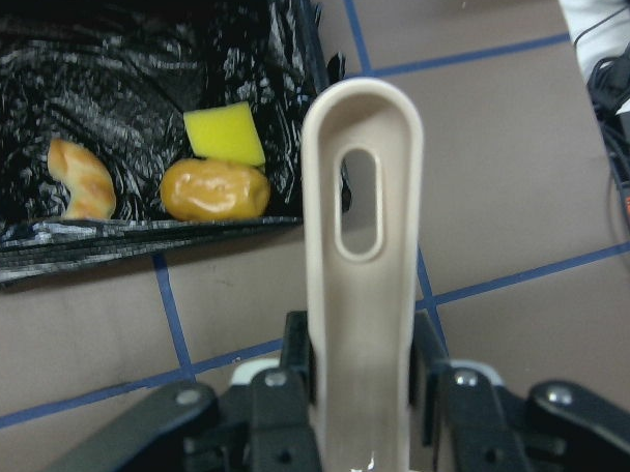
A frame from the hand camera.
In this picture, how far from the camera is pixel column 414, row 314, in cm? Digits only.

15.0

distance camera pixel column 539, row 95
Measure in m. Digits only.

0.517

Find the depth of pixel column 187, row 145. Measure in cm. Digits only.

45.6

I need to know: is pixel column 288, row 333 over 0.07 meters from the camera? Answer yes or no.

Yes.

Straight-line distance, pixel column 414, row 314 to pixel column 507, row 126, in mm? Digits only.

421

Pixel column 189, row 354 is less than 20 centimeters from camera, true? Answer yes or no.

No.

